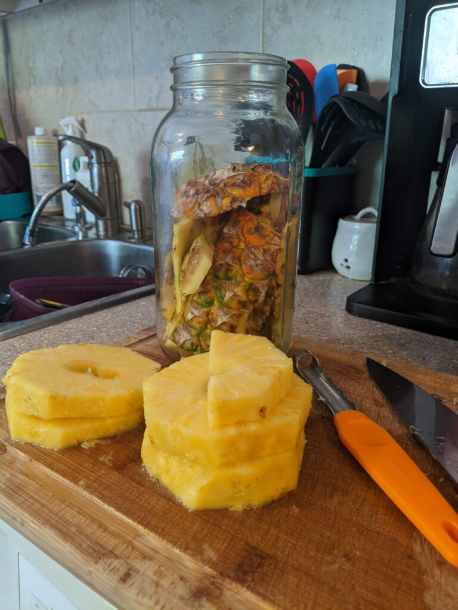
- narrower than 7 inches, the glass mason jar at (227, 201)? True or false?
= True.
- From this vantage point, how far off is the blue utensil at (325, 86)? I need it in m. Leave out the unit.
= 0.818
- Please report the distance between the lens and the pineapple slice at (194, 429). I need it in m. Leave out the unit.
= 0.447
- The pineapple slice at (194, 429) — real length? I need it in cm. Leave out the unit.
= 10.8
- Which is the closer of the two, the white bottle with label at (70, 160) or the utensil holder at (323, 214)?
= utensil holder
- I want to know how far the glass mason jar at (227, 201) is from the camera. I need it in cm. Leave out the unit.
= 53.8
